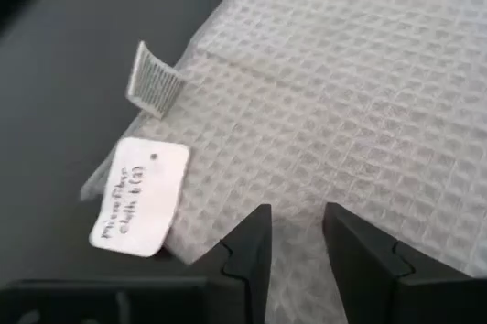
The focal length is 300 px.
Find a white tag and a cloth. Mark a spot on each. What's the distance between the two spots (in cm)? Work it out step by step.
White tag: at (149, 163), depth ~ 13.0 cm
Cloth: at (375, 105), depth ~ 11.6 cm
Gap in the image plane ~ 9.7 cm
Depth gap = 13.0 - 11.6 = 1.4 cm
Straight-line distance = sqrt(gap in the image plane**2 + depth gap**2) = sqrt(9.7**2 + 1.4**2) = 9.8 cm
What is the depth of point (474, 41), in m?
0.12
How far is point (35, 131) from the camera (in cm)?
15.4
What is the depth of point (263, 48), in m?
0.14
